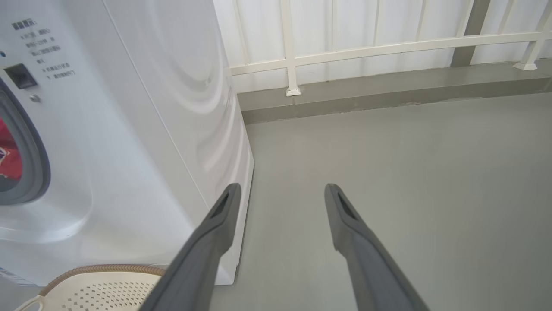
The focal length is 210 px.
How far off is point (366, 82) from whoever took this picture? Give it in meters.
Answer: Around 1.124 meters.
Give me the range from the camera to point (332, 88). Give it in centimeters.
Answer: Around 112.9 centimeters.
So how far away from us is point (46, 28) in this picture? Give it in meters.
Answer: Around 0.155 meters.
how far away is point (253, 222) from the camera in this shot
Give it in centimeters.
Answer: Around 61.6 centimeters.
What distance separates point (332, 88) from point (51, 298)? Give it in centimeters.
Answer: Around 126.2 centimeters.
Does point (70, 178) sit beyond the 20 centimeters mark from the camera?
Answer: Yep.
